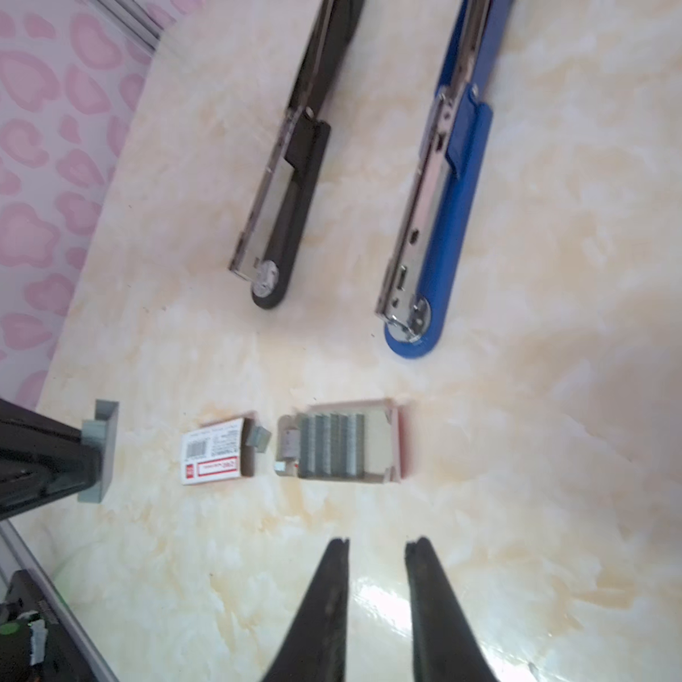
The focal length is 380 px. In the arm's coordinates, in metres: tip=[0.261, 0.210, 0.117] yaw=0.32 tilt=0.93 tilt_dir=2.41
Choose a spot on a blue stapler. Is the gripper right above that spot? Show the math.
Blue stapler: pixel (419, 280)
Spot straight below the gripper: (500, 515)
Error right in the image ≈ -0.027 m
Error up in the image ≈ 0.114 m
Image right, in the arm's axes = (cos(yaw), sin(yaw)) = (cos(0.32), sin(0.32)) = (0.949, 0.315)
Image up, in the arm's axes = (-sin(yaw), cos(yaw)) = (-0.315, 0.949)
Move = error right × image right + error up × image up = -0.027 × (0.949, 0.315) + 0.114 × (-0.315, 0.949) = (-0.062, 0.100) m
New position = tip + move = (0.261, 0.210) + (-0.062, 0.100) = (0.199, 0.310) m
Distance to move = √((-0.062)² + 0.100²) = 0.118 m
Lined up (within 0.02 m)? 0.118 ≥ 0.02, so no
